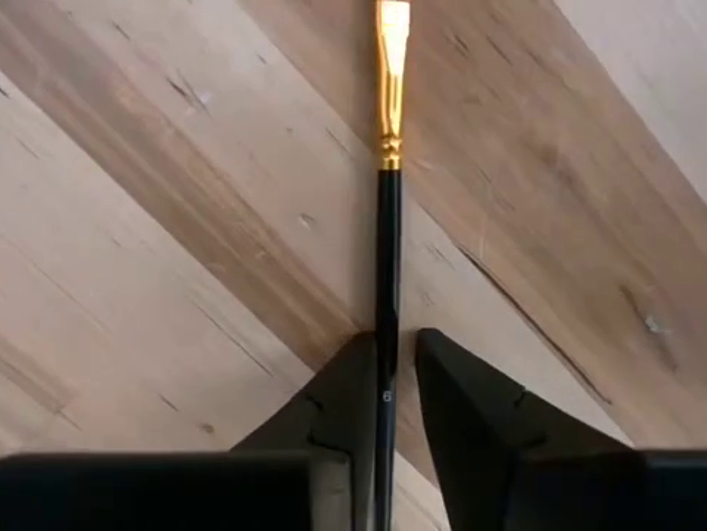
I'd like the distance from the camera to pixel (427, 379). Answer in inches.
3.6 inches

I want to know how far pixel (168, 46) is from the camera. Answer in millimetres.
90 millimetres

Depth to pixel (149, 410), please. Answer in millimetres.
111 millimetres

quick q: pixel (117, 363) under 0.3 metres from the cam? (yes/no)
yes

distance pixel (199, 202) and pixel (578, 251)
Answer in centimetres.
8.1 centimetres

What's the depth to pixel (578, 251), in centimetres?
10.1 centimetres

